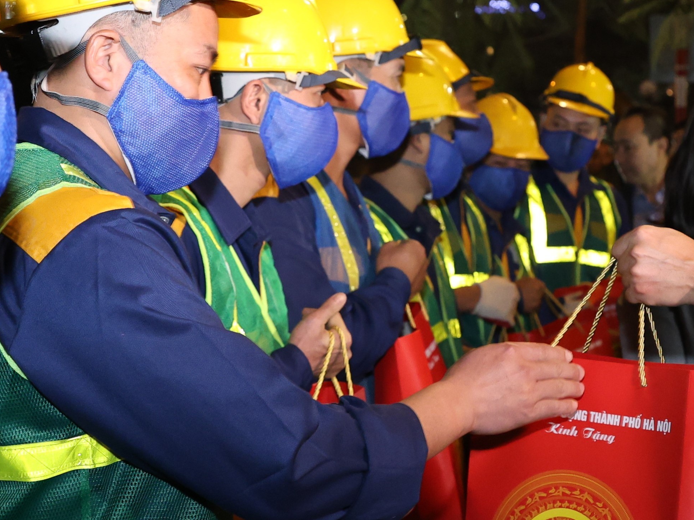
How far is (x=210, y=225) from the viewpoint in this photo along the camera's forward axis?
3030 mm

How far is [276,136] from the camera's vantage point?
3540 mm

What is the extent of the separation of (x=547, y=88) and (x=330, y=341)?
6650 millimetres

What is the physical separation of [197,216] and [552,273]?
5097mm

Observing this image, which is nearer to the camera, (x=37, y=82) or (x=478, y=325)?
(x=37, y=82)

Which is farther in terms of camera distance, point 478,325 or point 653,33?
point 653,33

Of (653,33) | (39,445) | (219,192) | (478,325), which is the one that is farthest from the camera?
(653,33)

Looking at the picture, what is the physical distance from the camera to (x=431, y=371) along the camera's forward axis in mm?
3864

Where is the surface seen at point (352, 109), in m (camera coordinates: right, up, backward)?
(0.03, 0.72, -4.64)

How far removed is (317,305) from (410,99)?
106 inches

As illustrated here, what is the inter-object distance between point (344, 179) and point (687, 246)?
2.54m

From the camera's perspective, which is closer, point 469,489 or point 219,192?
point 469,489

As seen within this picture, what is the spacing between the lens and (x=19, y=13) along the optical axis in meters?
2.40

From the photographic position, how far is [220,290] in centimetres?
293

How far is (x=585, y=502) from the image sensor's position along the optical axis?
7.84 ft

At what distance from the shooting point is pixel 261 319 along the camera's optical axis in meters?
3.08

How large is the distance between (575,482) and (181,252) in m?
1.13

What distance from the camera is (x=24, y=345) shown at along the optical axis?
1.87 meters

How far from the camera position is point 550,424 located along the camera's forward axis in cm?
245

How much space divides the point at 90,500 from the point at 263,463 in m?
0.41

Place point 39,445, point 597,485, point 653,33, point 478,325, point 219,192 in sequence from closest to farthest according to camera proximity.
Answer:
point 39,445 → point 597,485 → point 219,192 → point 478,325 → point 653,33

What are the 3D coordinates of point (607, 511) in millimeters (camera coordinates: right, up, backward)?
(638, -617, -2361)

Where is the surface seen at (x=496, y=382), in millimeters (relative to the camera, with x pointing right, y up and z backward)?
(350, -287, -2269)
